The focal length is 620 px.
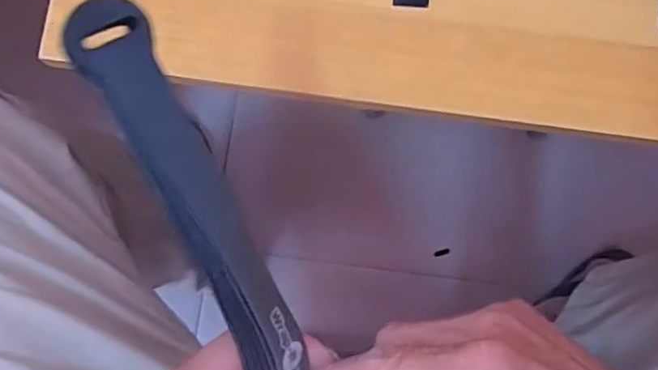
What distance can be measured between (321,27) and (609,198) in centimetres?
58.3

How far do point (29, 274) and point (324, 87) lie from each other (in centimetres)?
18.2

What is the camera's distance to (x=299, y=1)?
1.077 feet

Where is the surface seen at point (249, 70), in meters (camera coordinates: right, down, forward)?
(-0.040, -0.059, 0.317)

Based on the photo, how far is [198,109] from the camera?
0.80 meters

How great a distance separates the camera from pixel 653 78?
12.72 inches

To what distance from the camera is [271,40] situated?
322 millimetres

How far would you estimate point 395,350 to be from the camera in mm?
247

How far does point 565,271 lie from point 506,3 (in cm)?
55.0

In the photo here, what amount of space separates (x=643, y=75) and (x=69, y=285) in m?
0.33

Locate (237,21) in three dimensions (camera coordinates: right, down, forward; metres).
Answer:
(-0.047, -0.086, 0.322)

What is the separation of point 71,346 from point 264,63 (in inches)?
7.13

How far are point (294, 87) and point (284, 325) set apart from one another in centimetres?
12.4

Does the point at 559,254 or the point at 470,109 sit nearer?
the point at 470,109

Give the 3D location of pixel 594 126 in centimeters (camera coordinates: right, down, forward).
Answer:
(14.3, -3.1, 32.5)

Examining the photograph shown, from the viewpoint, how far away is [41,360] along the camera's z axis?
1.080 ft

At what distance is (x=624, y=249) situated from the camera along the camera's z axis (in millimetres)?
767

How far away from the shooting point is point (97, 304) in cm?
34.9

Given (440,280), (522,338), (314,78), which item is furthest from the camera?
(440,280)

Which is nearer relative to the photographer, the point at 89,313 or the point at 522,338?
the point at 522,338

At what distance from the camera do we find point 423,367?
23.2 centimetres

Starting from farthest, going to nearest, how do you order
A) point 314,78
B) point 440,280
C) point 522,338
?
1. point 440,280
2. point 314,78
3. point 522,338

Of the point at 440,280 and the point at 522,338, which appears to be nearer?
the point at 522,338
